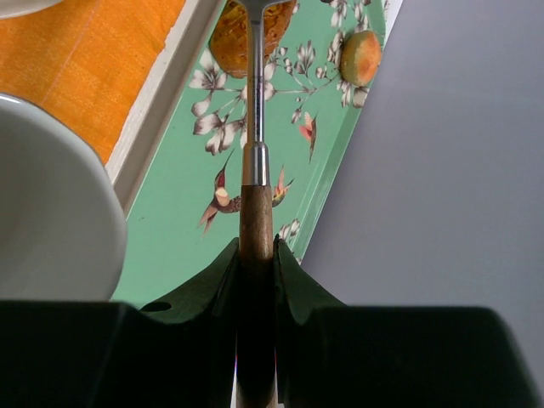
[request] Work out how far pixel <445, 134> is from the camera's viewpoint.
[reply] Roughly 49 centimetres from the viewpoint.
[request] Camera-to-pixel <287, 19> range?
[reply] Its depth is about 27 centimetres.
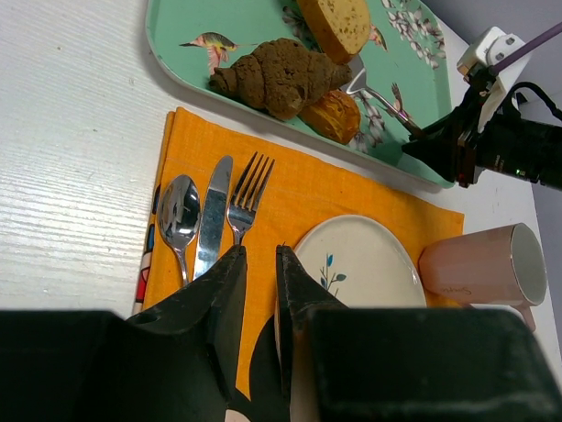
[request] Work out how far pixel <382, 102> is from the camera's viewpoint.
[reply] Roughly 47 centimetres from the viewpoint.
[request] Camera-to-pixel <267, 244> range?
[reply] Its depth is about 31 centimetres.
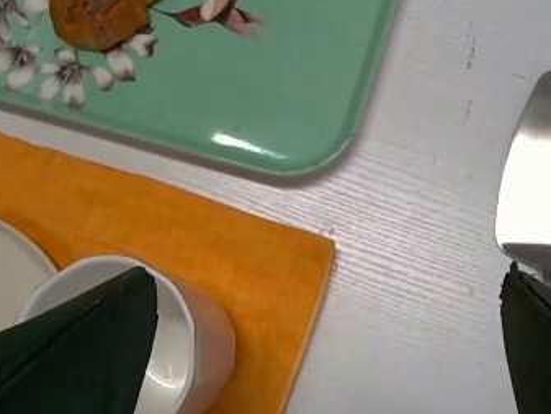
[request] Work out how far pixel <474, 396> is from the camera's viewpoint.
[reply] Roughly 35 centimetres from the viewpoint.
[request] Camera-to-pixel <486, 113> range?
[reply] Its depth is about 39 centimetres.
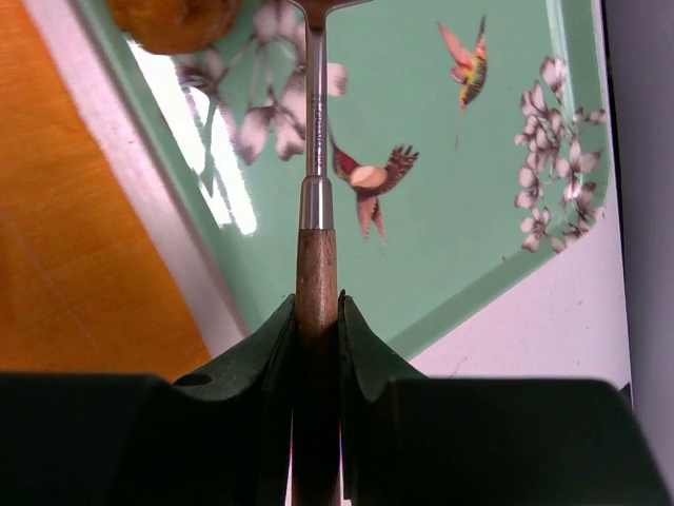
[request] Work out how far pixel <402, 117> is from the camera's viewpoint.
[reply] Roughly 25 centimetres from the viewpoint.
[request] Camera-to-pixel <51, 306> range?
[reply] Its depth is about 18 centimetres.
